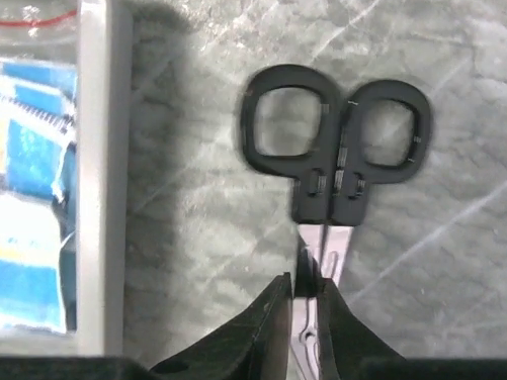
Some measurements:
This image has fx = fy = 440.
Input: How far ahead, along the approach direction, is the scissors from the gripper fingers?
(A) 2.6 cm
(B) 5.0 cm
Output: (A) 2.6 cm
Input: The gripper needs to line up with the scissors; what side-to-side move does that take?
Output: 1.1 cm to the right
